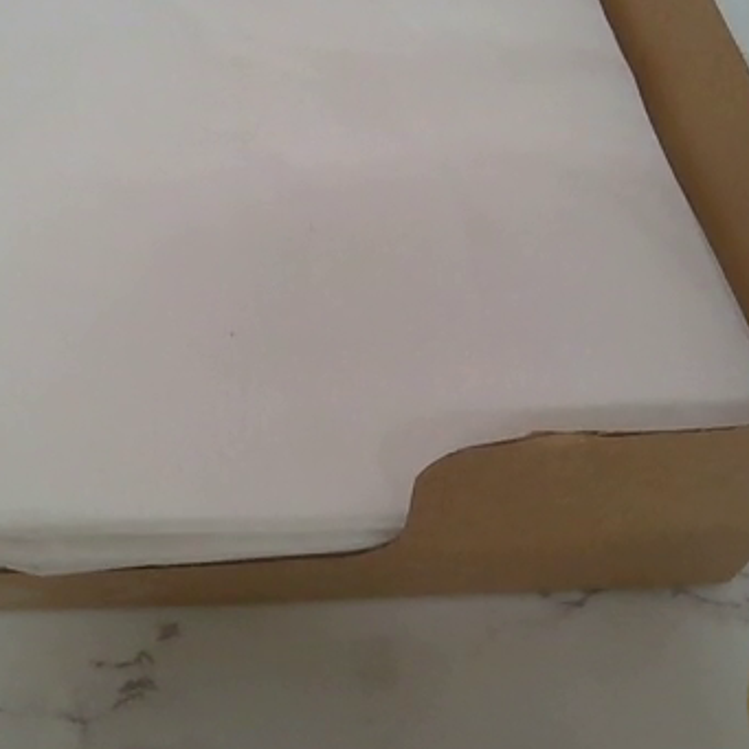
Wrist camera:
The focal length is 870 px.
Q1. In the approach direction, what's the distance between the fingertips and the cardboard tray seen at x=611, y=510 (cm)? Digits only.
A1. 3.5

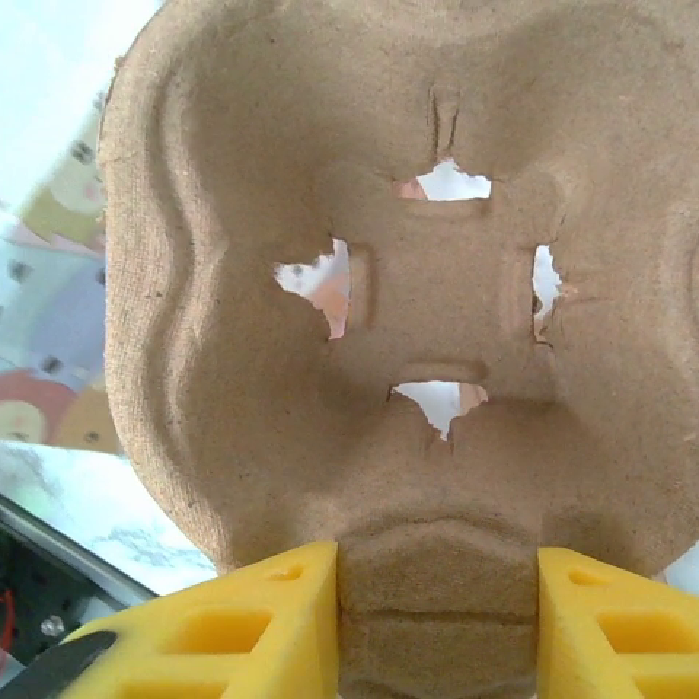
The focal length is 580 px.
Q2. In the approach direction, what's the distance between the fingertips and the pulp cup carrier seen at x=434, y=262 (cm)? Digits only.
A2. 5.5

